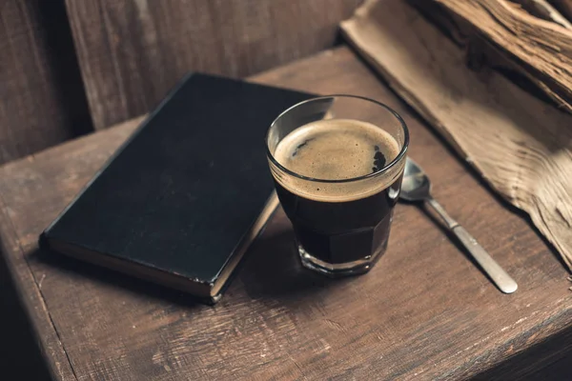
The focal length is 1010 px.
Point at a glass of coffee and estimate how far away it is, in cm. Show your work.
Pixel: (338, 179)
Endpoints: (335, 95), (342, 274)
Size in pixels = sqrt((342 - 335)^2 + (274 - 95)^2) = 179 px
Real size: about 10.2 cm
Depth = focal length * real size / size in pixels = 1010 * 10.2 / 179 = 57.6 cm
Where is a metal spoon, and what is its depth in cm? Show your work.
Pixel: (422, 193)
Endpoints: (405, 163), (513, 291)
Size in pixels = sqrt((513 - 405)^2 + (291 - 163)^2) = 167 px
Real size: about 10.2 cm
Depth = focal length * real size / size in pixels = 1010 * 10.2 / 167 = 61.7 cm
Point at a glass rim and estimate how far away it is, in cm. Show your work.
Pixel: (352, 178)
Endpoints: (266, 146), (407, 138)
Size in pixels = sqrt((407 - 266)^2 + (146 - 138)^2) = 141 px
Real size: about 7.6 cm
Depth = focal length * real size / size in pixels = 1010 * 7.6 / 141 = 54.4 cm
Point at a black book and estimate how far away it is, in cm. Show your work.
Pixel: (181, 188)
Endpoints: (105, 266), (282, 89)
Size in pixels = sqrt((282 - 105)^2 + (266 - 89)^2) = 250 px
Real size: about 15.7 cm
Depth = focal length * real size / size in pixels = 1010 * 15.7 / 250 = 63.4 cm
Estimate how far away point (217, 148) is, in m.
0.663
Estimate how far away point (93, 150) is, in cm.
70.3
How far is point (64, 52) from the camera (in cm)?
69.5
